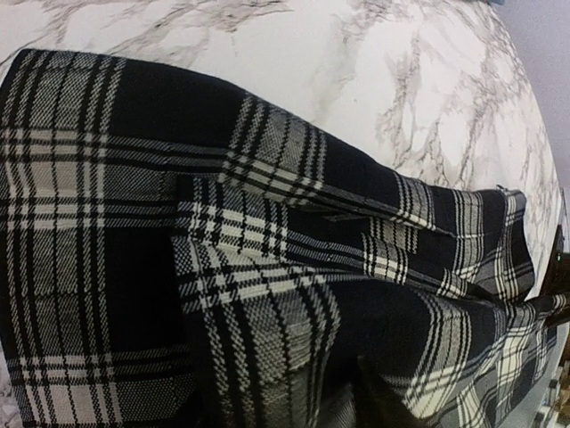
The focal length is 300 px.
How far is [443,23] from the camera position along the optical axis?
0.24 metres

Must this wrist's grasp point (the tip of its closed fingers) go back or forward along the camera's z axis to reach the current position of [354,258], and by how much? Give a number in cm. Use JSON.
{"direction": "forward", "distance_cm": 4.1}

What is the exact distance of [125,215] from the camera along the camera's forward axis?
0.10m

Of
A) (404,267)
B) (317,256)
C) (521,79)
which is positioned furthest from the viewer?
(521,79)

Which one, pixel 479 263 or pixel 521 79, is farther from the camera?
pixel 521 79

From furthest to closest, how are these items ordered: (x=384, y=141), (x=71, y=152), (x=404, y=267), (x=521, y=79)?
(x=521, y=79) > (x=384, y=141) > (x=404, y=267) > (x=71, y=152)

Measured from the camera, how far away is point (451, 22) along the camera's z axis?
249mm

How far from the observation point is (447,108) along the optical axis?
0.23m

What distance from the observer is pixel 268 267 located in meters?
0.09

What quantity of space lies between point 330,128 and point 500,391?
0.828 feet

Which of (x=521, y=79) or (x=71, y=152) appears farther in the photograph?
(x=521, y=79)

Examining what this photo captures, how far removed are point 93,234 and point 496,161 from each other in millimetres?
354

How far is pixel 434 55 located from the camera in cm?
22.1

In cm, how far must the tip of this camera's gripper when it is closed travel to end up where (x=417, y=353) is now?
4.8

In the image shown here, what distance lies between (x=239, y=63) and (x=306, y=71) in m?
0.04

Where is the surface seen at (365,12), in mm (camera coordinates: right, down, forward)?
(55, -153, 181)

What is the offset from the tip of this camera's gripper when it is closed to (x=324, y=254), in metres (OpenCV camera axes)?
(0.013, -0.039, 0.026)

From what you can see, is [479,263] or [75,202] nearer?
[75,202]

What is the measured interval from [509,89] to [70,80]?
48.2 cm

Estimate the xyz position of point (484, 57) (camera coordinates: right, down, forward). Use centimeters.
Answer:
(24.5, -20.5, 28.6)

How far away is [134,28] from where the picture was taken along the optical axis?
0.360ft

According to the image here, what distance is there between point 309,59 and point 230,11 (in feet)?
0.17

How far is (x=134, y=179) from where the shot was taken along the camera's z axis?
95mm

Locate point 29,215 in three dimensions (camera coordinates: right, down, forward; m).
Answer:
(-0.089, -0.002, 0.075)

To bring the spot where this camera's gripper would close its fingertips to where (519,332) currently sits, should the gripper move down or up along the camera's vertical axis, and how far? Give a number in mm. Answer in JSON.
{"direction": "down", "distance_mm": 41}

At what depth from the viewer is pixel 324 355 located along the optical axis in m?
0.08

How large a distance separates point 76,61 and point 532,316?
0.34 metres
